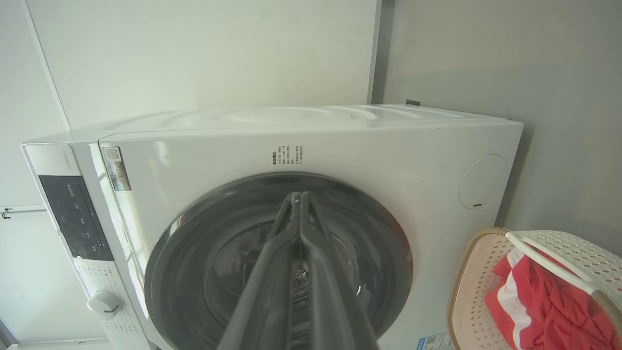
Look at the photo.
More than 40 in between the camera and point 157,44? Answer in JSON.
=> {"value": false}
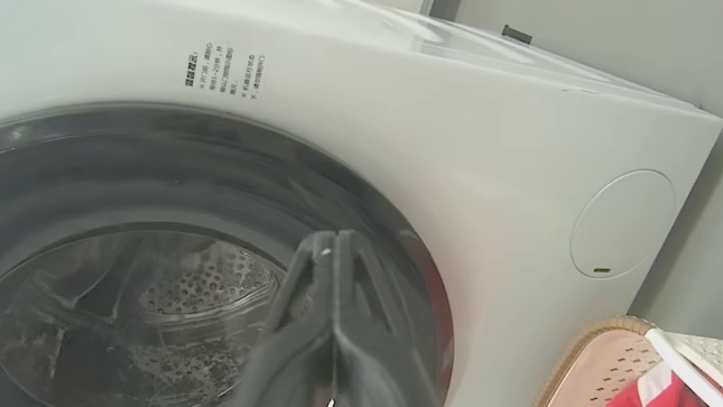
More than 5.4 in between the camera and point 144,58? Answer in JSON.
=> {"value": true}
